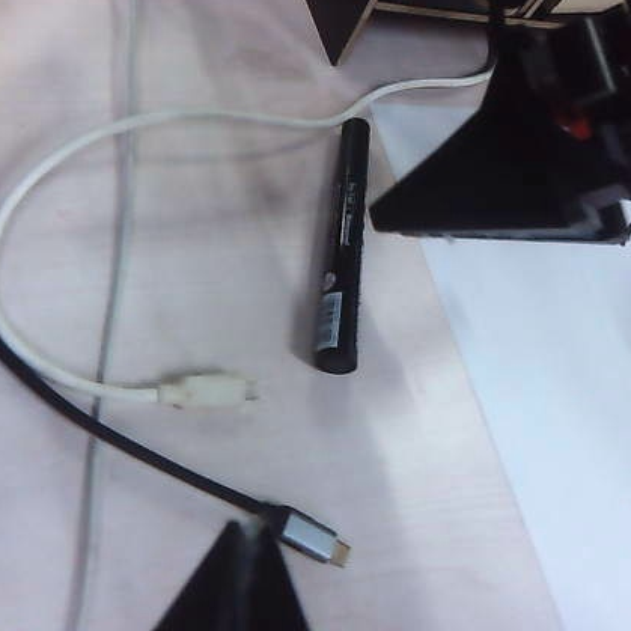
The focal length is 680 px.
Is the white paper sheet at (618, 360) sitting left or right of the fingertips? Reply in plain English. In this image, the white paper sheet at (618, 360) sits on the gripper's right.
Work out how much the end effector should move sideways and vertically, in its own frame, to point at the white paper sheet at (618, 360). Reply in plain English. The sideways and vertical offset from the gripper's axis to the white paper sheet at (618, 360) is 0.162 metres to the right and 0.133 metres down.
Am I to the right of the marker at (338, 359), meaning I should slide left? no
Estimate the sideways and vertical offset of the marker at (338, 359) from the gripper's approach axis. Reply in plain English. The sideways and vertical offset from the gripper's axis to the marker at (338, 359) is 0.016 metres to the right and 0.087 metres down.
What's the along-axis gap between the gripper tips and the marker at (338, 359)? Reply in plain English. Along the gripper's pointing direction, the marker at (338, 359) lies ahead of the fingertips by 0.162 metres.
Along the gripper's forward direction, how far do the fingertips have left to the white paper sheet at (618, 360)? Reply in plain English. The fingertips would draw level with the white paper sheet at (618, 360) after a forward move of 0.225 metres.
